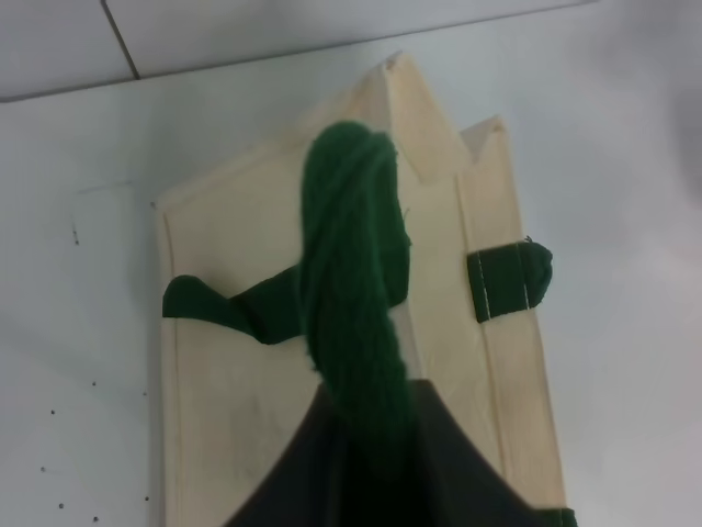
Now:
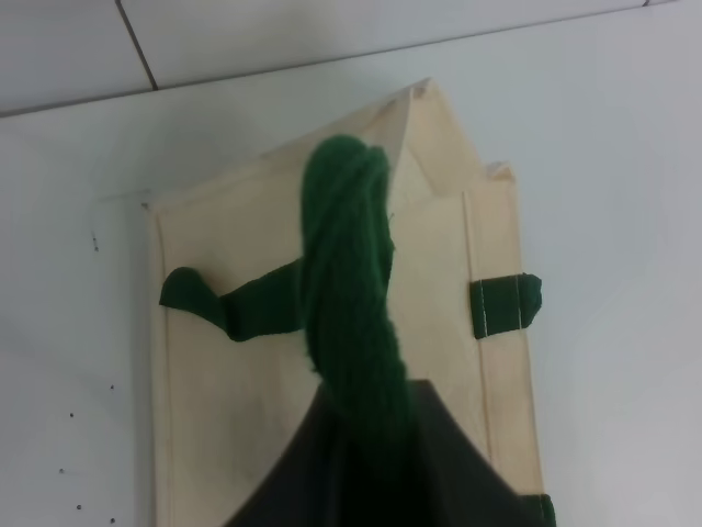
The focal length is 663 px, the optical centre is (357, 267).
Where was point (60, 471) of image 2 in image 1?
[48, 470]
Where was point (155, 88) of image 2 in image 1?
[137, 77]
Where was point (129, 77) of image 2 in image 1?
[110, 65]
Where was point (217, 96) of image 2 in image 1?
[202, 84]
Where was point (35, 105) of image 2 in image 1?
[14, 97]
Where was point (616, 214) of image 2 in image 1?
[610, 201]
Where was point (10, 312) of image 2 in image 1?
out of view
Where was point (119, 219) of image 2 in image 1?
[102, 212]
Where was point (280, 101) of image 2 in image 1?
[266, 89]
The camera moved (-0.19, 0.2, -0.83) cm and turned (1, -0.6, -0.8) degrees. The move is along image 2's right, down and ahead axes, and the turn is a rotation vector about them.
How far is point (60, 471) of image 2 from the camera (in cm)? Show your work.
Match in image 1: (48, 470)
Lens distortion: small
Corrected for the turn = (48, 470) rotated by (-1, 0.6, 0.8) degrees = (52, 477)
Disparity in x = 52 − 60 = -8 px, too small to triangulate
Depth ≈ 44.4 cm
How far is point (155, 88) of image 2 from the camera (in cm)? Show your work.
Match in image 1: (137, 77)
Lens distortion: small
Corrected for the turn = (137, 77) rotated by (-1, 0.6, 0.8) degrees = (148, 87)
Disparity in x = 148 − 155 = -7 px, too small to triangulate
Depth ≈ 49.9 cm
